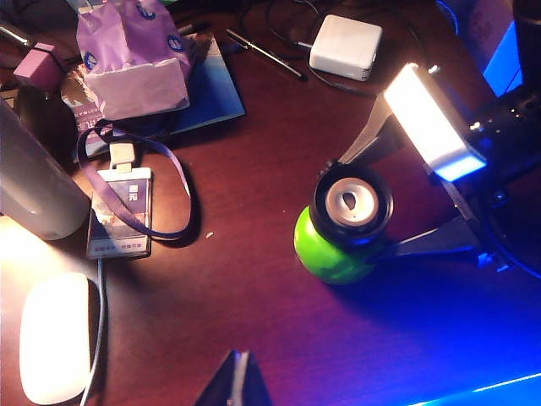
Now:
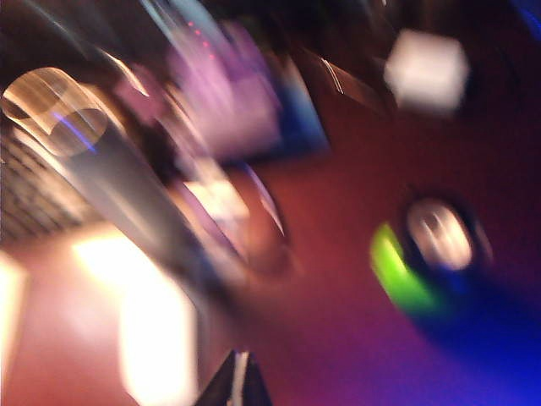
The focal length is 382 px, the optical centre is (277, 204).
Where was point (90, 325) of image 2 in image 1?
out of view
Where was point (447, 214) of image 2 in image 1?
[362, 187]
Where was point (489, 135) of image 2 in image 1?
hidden
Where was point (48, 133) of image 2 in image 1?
out of view
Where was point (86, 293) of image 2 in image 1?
out of view
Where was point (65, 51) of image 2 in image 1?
out of view
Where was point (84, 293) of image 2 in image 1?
out of view
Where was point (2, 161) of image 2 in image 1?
out of view
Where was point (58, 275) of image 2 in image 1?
out of view
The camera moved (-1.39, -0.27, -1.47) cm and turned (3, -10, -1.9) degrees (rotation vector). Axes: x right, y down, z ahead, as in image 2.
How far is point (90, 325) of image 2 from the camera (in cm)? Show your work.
In image 1: out of view, so can't triangulate
Depth: about 41.6 cm
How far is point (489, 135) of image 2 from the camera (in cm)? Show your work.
In image 1: hidden, so can't triangulate
Depth: about 45.9 cm
